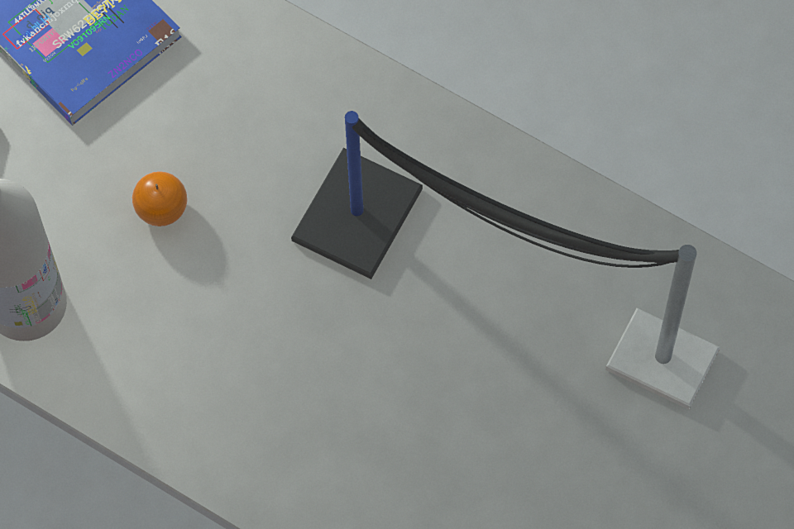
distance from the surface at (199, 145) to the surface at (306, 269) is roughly 0.19 m
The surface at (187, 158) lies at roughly 2.96 m from the camera.
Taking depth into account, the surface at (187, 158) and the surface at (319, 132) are 0.15 m apart.
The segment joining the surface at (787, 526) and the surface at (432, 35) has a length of 1.16 m.
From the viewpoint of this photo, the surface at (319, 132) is 2.97 m away.
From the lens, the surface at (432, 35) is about 3.73 m away.
